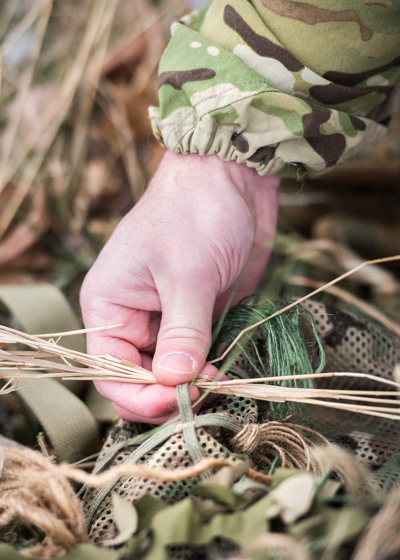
Looking at this photo, what's the depth of the green twine at (274, 347)? Answer: 29.7cm, roughly.
Guess how far point (345, 52) is from the lens. Answer: About 33.3cm.
Please verify whether the lens is less than 50cm from the jute twine at (280, 445). (yes/no) Answer: Yes.
